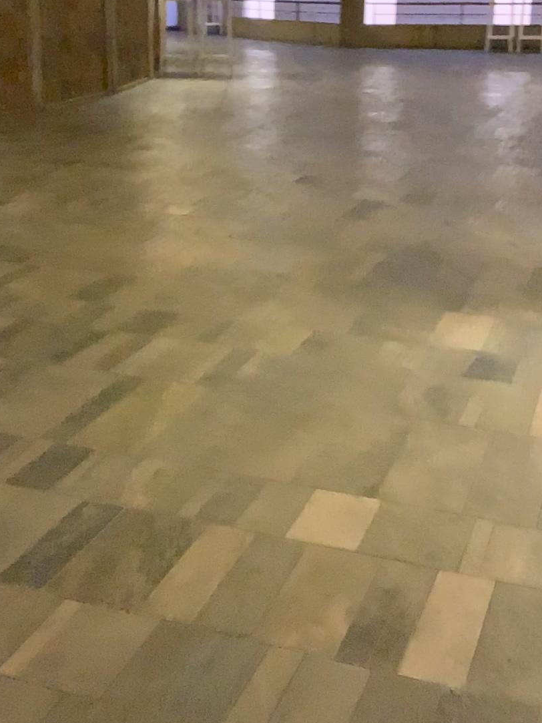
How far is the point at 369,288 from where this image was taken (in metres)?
4.84

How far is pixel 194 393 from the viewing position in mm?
3809

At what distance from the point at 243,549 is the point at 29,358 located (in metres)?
1.58

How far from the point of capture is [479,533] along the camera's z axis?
2.92 metres

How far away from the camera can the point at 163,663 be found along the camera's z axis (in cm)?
238

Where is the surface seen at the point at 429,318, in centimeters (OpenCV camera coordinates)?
(67, -18, 450)

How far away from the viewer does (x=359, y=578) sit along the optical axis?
2705 millimetres

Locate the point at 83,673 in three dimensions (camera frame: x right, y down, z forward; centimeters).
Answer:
(-40, 66, 234)

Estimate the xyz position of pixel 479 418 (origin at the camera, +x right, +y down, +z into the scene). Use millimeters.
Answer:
(697, 188, 3620)

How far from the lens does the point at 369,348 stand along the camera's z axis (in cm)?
420

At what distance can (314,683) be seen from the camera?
232 cm

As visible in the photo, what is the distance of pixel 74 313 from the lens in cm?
453

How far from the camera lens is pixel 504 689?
2312 mm
